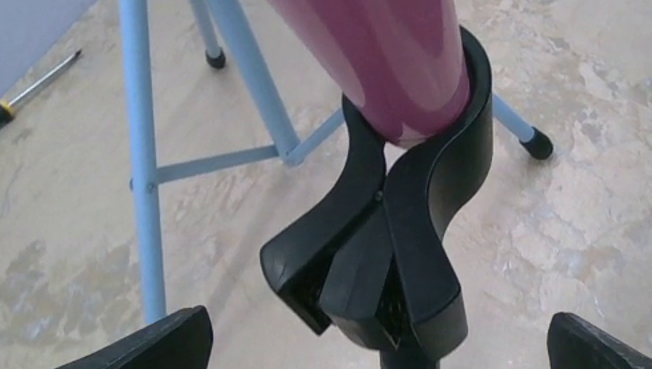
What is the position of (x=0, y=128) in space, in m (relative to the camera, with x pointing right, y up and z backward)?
(-0.329, 0.055, -0.643)

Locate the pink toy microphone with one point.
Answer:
(367, 1)

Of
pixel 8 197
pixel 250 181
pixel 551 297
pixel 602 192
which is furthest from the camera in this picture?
pixel 8 197

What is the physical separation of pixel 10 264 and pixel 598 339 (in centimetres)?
52.2

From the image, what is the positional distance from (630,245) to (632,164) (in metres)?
0.08

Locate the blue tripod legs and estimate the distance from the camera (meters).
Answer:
[140, 107], 0.327 meters

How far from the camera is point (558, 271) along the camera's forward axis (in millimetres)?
386

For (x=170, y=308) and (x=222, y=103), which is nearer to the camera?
(x=170, y=308)

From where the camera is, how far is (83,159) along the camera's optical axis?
583 mm

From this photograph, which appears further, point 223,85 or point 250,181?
point 223,85

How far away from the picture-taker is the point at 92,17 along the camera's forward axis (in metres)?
0.74

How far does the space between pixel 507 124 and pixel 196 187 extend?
10.70 inches

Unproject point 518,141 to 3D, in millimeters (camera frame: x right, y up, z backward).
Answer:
(160, 36, -465)

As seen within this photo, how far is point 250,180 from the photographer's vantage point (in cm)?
51.3

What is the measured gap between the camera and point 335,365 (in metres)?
0.39

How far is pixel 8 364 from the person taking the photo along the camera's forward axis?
0.46 m

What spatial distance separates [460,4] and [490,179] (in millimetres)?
231

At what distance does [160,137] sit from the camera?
0.58 m

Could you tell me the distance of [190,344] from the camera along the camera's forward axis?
13.9 cm
